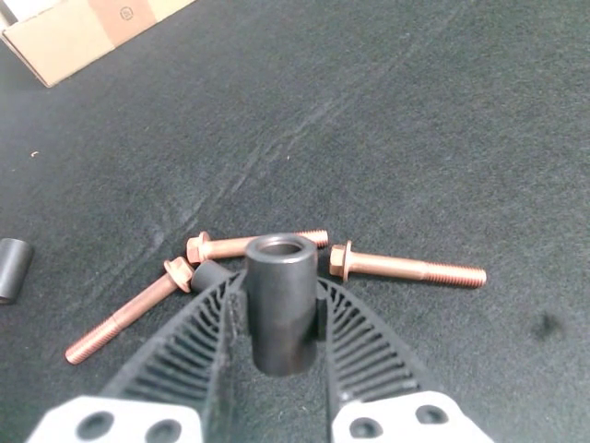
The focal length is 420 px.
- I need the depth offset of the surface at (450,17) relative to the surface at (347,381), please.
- Around 21.7 cm deeper.
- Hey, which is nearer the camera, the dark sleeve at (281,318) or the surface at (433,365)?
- The dark sleeve at (281,318) is closest.
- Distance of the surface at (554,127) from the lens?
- 24.8 cm from the camera.
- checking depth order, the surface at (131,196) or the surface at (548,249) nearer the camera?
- That's the surface at (548,249).
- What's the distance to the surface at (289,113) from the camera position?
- 28.6 cm.
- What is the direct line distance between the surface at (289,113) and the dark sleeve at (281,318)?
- It's about 19.8 cm.
